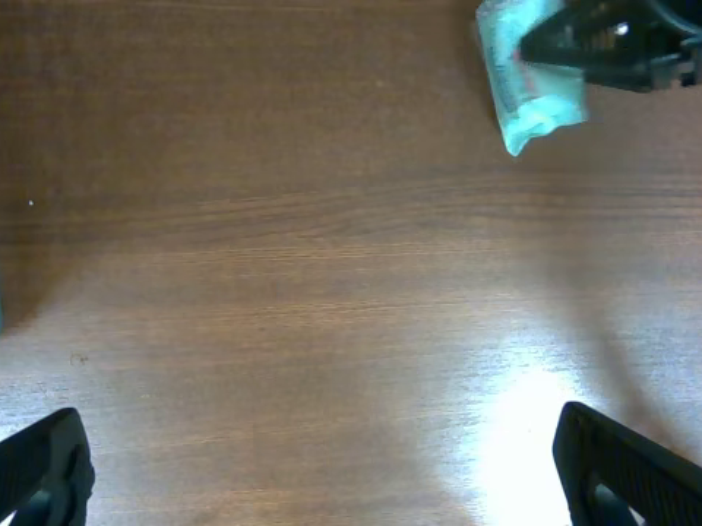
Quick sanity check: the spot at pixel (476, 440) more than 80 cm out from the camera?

Nope.

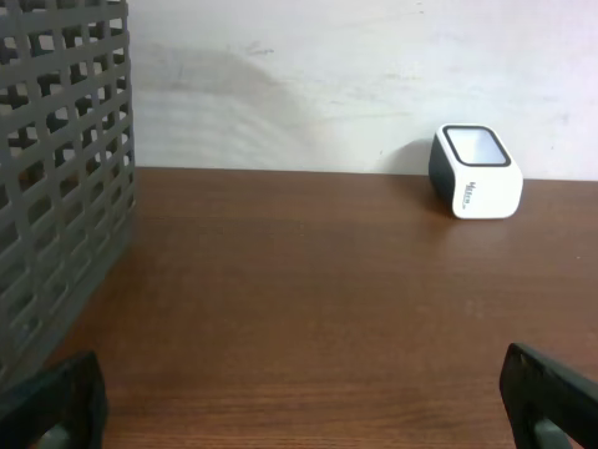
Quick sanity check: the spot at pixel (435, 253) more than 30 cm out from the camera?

Yep.

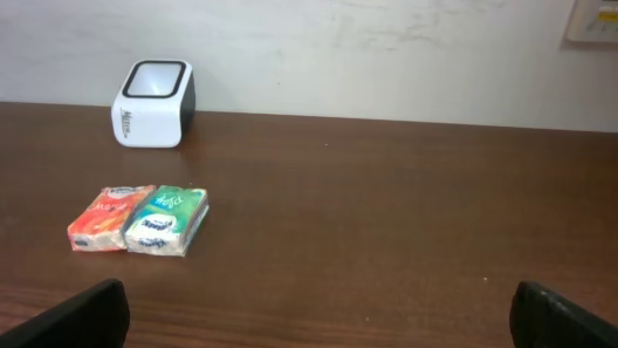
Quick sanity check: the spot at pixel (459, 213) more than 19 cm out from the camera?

Yep.

